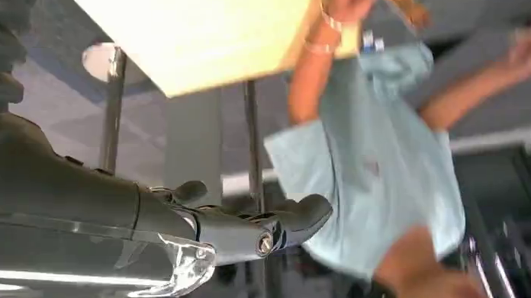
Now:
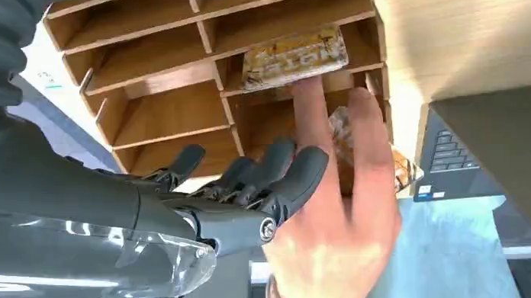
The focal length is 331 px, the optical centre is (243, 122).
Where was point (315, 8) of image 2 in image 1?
out of view
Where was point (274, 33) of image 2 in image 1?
out of view
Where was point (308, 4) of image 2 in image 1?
out of view
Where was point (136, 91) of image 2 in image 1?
out of view
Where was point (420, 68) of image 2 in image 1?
out of view
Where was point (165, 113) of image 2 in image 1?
out of view
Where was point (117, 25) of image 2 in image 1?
out of view
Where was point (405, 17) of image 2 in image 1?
out of view
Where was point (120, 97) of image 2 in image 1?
out of view
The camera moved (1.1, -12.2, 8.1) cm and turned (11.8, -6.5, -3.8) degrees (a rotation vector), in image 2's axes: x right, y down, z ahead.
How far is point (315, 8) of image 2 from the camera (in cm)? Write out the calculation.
In image 1: out of view, so can't triangulate
Depth by eye: about 21.4 cm
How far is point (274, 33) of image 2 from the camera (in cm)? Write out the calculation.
In image 1: out of view, so can't triangulate
Depth by eye: about 21.1 cm
